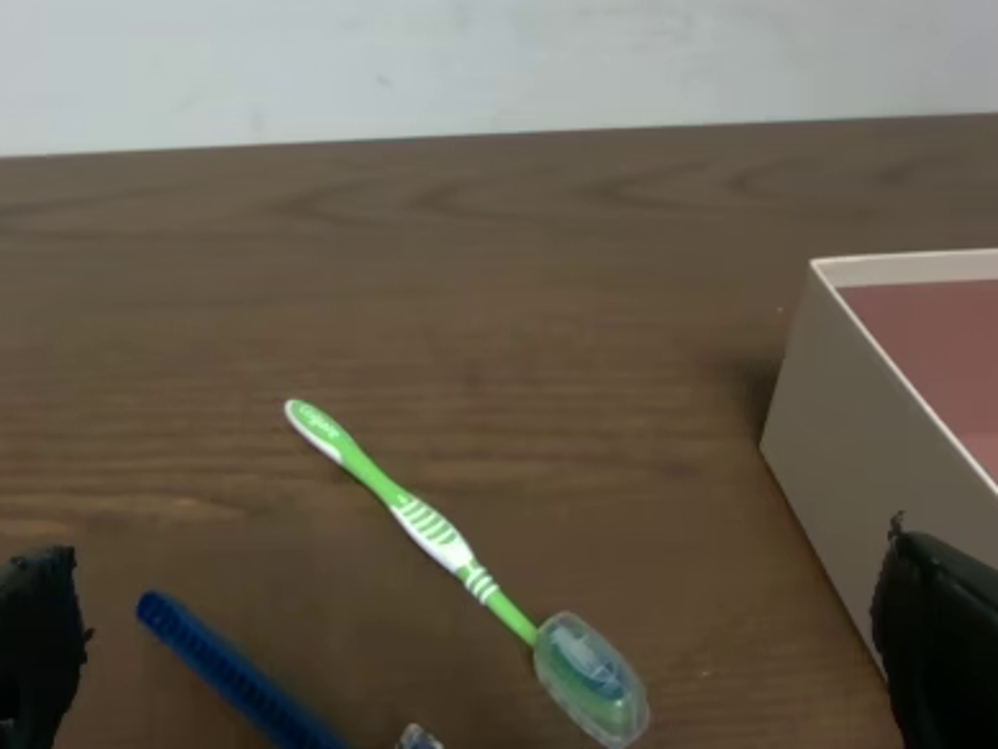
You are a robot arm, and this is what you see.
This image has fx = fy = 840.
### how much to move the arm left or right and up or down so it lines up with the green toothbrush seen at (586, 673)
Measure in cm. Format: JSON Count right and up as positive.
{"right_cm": 3.6, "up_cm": -13.0}

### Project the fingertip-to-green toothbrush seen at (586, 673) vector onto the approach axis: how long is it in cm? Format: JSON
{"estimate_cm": 9.4}

